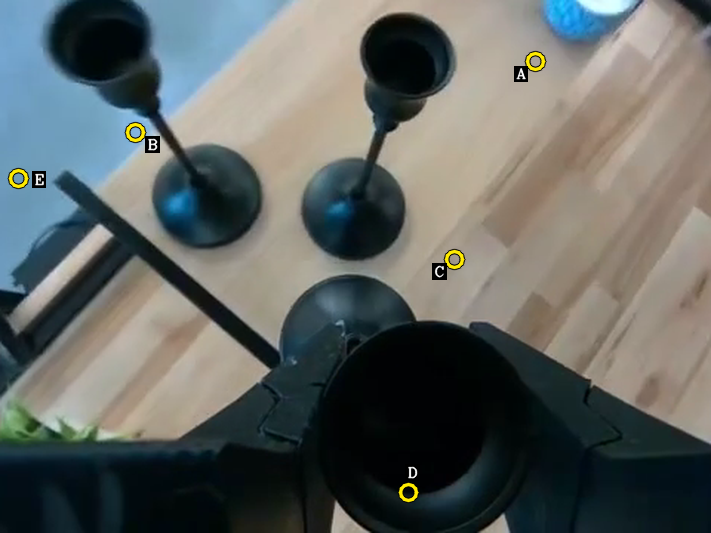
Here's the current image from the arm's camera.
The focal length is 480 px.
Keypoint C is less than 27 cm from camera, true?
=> Nope.
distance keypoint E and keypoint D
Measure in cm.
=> I get 155.7 cm.
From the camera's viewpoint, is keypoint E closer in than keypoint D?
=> Nope.
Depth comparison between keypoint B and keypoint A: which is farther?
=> I think keypoint B.
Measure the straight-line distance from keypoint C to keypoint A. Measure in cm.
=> Just about 19.6 cm.
